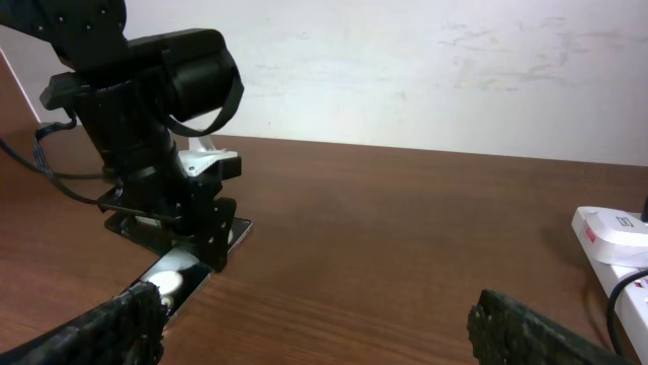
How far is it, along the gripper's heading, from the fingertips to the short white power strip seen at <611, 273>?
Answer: ~16.2 cm
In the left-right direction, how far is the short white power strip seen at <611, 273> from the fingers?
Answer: Right 26.0 cm
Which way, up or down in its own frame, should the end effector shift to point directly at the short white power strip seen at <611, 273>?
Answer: Down
